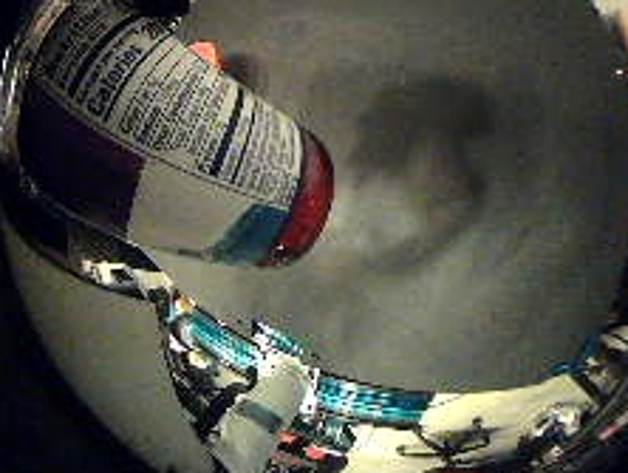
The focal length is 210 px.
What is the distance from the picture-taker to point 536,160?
174mm

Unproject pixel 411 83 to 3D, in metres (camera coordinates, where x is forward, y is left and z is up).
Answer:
(0.221, -0.129, 0.203)

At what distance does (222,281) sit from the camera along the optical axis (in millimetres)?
386

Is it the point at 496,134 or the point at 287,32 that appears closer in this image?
the point at 496,134

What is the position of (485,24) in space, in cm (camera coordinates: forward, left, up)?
(14.7, -26.1, 31.3)

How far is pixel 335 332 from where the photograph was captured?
1.038 feet

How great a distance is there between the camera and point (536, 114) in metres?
0.158

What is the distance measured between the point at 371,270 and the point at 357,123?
198mm

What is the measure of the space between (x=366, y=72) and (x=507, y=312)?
40.3cm

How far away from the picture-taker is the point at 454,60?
18.9 centimetres

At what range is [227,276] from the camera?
37.8cm

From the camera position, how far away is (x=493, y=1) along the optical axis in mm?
122

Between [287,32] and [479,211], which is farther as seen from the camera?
[287,32]

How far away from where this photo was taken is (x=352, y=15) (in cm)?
23.4

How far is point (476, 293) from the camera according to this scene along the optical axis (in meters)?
0.238

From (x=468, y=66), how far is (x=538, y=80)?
122 millimetres

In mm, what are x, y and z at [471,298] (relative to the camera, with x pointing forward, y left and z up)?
(242, -188, -98)

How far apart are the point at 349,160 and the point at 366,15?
266 millimetres

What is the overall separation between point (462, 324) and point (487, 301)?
4.4cm

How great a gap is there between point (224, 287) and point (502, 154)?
0.468 m
